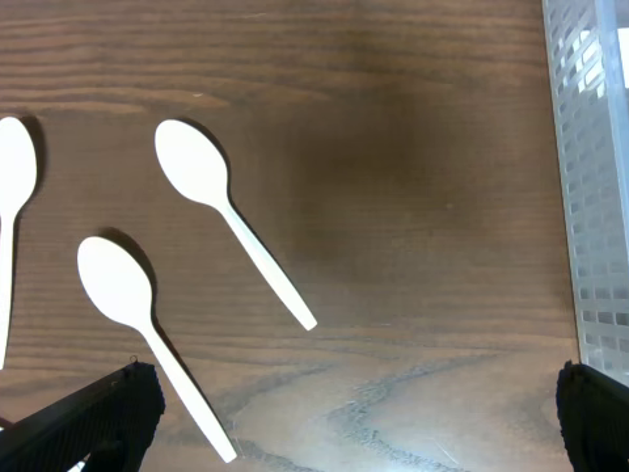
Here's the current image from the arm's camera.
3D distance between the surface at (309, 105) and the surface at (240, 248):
0.111 m
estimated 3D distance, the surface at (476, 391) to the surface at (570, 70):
0.210 m
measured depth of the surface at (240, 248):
0.294 m
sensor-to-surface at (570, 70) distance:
0.249 m
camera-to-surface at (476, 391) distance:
0.262 m
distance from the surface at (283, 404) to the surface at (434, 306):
0.116 m
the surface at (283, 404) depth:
0.276 m
